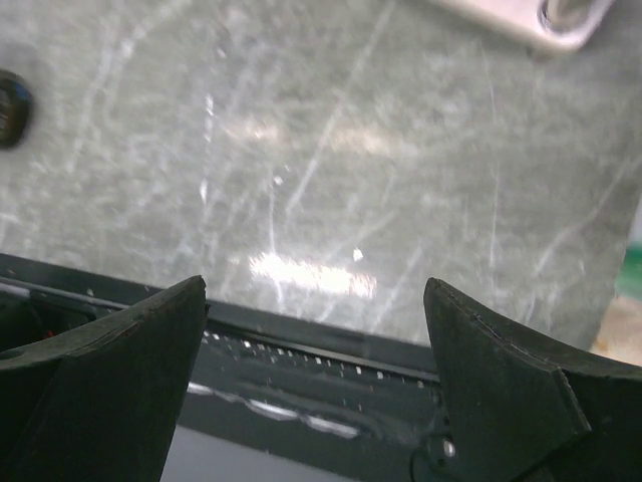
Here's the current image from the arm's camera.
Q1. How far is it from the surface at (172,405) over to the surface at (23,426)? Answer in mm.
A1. ~59 mm

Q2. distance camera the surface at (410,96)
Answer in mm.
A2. ~343 mm

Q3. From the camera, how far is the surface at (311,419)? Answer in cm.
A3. ~39.8 cm

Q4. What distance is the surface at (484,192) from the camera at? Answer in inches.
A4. ~13.0 in

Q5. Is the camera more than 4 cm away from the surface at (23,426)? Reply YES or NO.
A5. YES

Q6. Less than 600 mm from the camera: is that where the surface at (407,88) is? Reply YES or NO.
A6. YES

